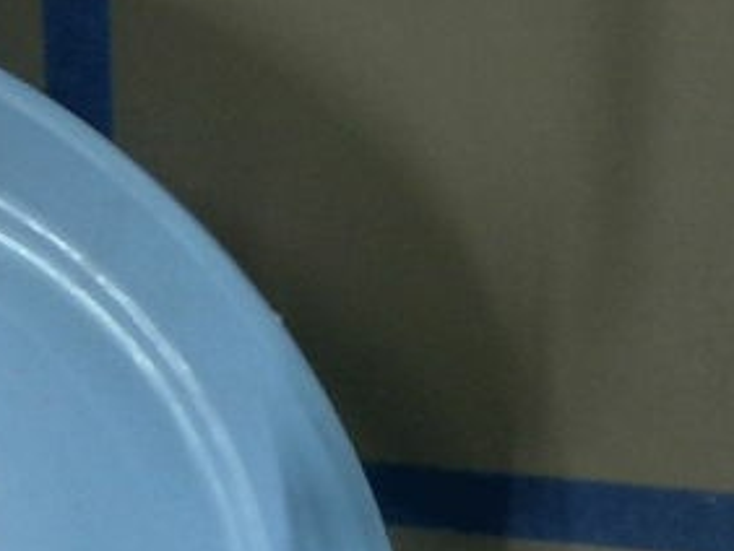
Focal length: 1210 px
The camera sees the spot at pixel column 251, row 68 at a depth of 164 millimeters.
The Euclidean distance from the spot at pixel column 412, row 149 to the spot at pixel column 573, row 313 measures 31 millimeters.
The picture puts the spot at pixel column 199, row 42 at a depth of 164 millimeters.
